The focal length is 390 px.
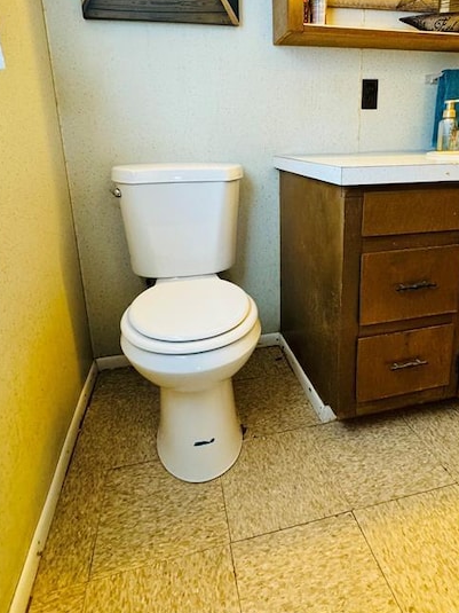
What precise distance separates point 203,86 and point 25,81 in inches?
23.0

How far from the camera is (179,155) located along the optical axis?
1444 millimetres

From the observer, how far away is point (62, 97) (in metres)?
1.33

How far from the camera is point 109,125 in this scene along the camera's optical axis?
54.3 inches

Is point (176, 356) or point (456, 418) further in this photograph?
point (456, 418)

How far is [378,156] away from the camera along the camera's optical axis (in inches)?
51.4

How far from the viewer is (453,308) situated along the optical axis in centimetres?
118

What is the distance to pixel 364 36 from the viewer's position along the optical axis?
45.2 inches

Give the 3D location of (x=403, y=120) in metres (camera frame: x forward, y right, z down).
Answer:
(1.46, 0.73, -0.78)

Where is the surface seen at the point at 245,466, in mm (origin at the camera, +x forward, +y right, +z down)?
(1284, 59, 463)

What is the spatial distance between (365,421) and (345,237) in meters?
0.70

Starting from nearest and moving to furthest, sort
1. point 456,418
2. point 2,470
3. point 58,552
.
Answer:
point 2,470
point 58,552
point 456,418

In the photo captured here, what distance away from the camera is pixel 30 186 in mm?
1097

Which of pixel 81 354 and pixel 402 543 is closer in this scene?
pixel 402 543

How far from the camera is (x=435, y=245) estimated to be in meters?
1.09

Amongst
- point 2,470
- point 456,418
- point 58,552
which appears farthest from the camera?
point 456,418

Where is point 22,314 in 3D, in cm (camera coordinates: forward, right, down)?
(103, -50, 0)

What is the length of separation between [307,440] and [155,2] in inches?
61.5

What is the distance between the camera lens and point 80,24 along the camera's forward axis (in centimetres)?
124

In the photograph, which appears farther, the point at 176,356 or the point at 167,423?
the point at 167,423

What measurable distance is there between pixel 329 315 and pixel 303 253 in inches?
10.1

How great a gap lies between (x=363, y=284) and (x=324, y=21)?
95 centimetres

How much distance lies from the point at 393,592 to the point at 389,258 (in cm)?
77
